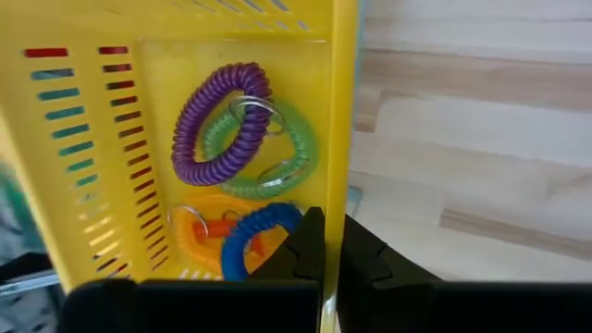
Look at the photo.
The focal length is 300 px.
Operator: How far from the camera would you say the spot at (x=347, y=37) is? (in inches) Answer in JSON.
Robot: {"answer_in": 2.5}
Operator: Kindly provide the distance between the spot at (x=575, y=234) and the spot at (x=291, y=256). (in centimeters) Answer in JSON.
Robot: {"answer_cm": 33.1}
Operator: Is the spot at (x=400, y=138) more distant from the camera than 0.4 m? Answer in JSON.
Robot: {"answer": false}
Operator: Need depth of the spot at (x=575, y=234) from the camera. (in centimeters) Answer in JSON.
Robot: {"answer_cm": 27.3}
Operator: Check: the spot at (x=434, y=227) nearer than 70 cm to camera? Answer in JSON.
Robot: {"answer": true}
